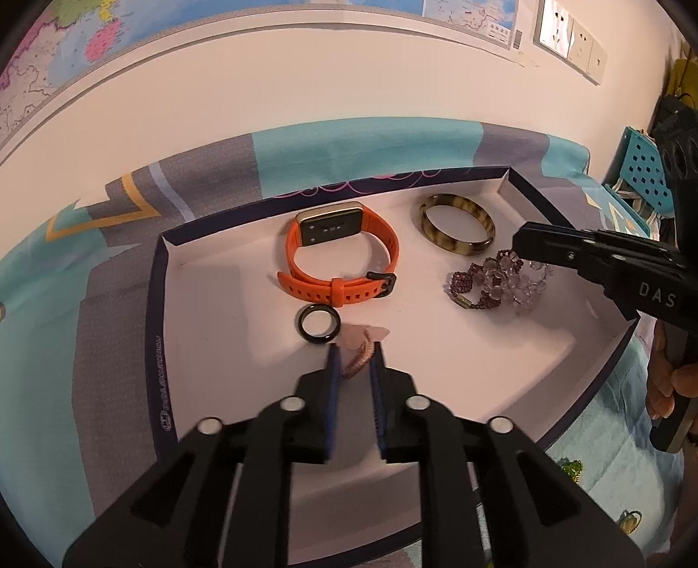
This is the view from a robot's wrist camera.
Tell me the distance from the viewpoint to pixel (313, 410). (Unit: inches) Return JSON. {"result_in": 3.0}
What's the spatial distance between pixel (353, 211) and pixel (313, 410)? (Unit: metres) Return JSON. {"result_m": 0.121}
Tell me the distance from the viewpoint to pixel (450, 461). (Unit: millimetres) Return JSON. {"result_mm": 53}
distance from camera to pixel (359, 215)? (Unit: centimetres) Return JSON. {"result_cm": 16.6}
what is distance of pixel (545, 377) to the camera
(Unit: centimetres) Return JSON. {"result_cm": 12.5}
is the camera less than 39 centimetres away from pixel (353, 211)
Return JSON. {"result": true}
